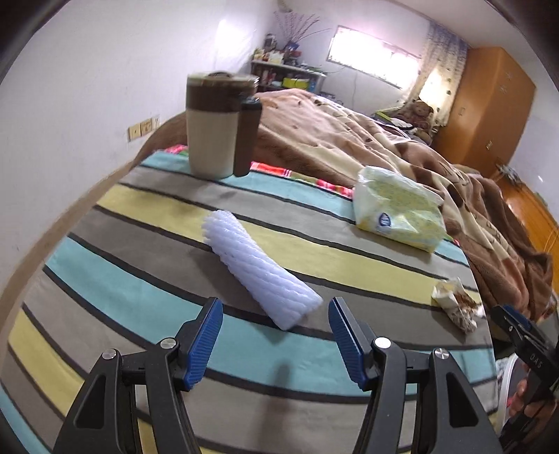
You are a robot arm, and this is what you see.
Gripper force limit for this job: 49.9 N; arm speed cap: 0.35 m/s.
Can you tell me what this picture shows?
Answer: A pair of dark gripper jaws reaches over a striped bed cover with a few items on it, in a room with a bright window at the back.
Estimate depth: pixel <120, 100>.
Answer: ~65.6 cm
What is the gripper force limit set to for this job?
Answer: 49.9 N
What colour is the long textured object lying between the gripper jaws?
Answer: Pale purple
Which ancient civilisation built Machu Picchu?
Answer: Machu Picchu was built by the Inca in the fifteenth century.
